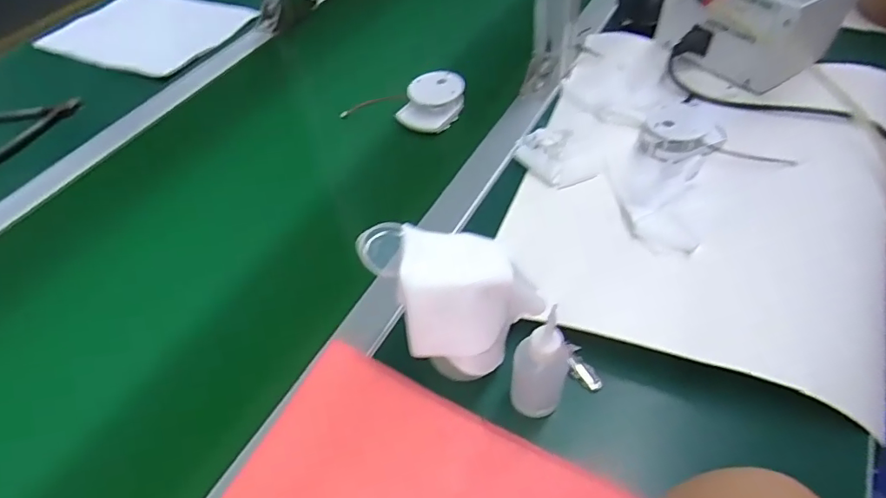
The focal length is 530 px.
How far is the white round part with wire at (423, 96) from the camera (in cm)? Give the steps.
Edge pixels: (341, 118), (444, 70)
Actual span ≈ 13.7 cm
Span in pixels = √((444 − 341)² + (118 − 70)²) = 114 px
Distance = focal length × actual span / span in pixels = 530 × 13.7 / 114 = 63.7 cm
